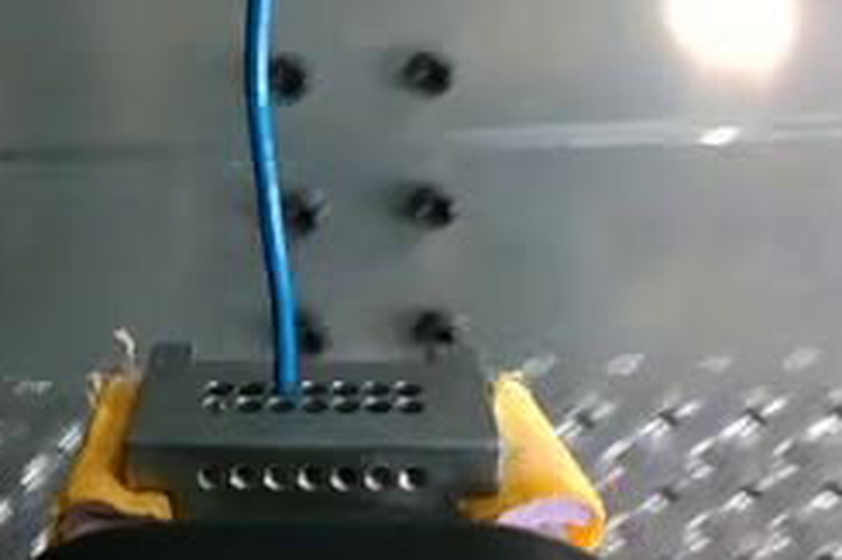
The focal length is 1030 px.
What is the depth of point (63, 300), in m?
0.241
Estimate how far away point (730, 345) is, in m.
0.239
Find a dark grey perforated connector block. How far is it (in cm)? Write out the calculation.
Pixel: (379, 444)
Edge pixels: (132, 431), (496, 431)
Size in the image = 496 − 132 = 364 px
Real size ≈ 4.0 cm
Depth = focal length × real size / size in the image = 1030 × 4.0 / 364 = 11.3 cm
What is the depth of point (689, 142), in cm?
22.6
